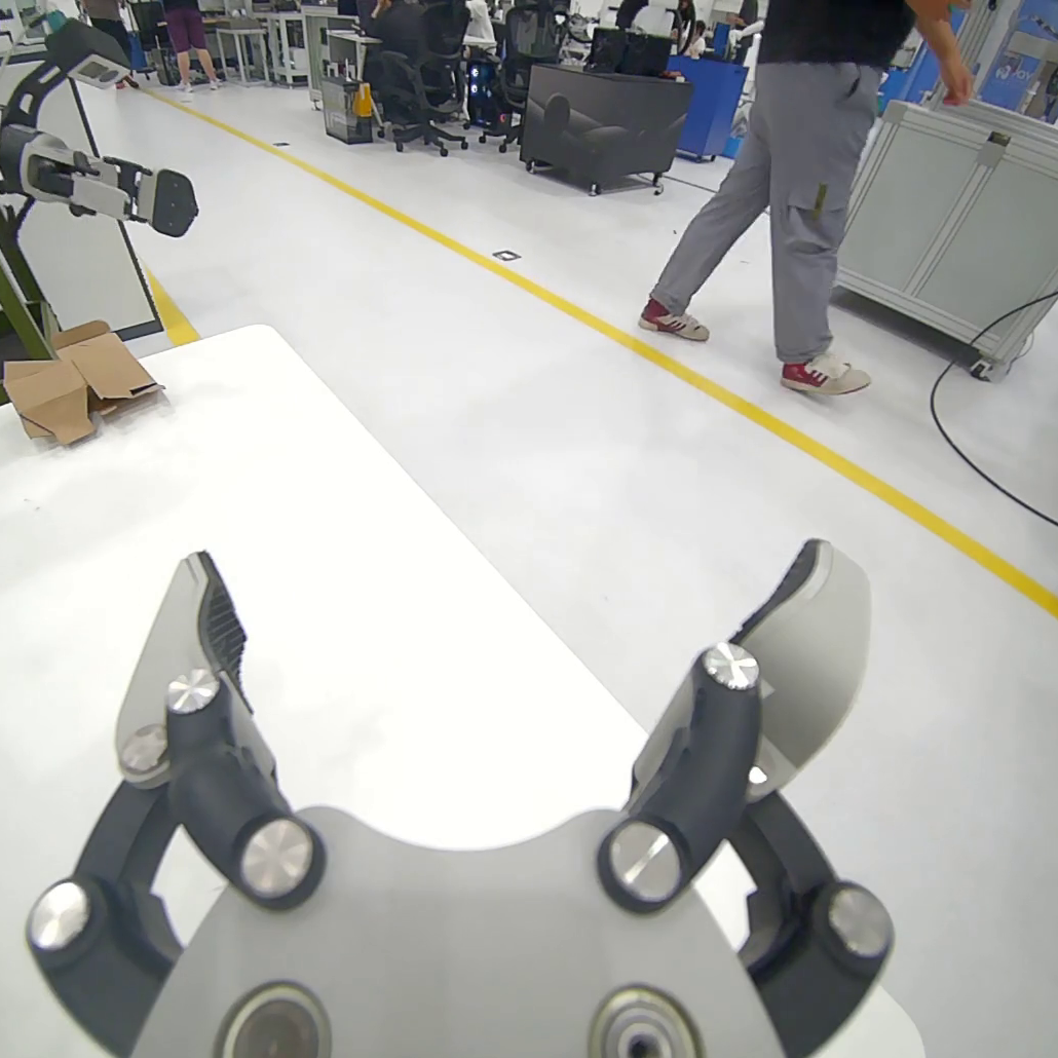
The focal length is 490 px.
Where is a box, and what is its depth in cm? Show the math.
Location: (96, 374)
Endpoints: (19, 414), (128, 352)
Size in pixels = sqrt((128 - 19)^2 + (414 - 352)^2) = 125 px
Real size ≈ 14.1 cm
Depth = focal length * real size / size in pixels = 490 * 14.1 / 125 = 55.3 cm
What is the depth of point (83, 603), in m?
0.420
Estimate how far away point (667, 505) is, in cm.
142.9
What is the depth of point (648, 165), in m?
3.146
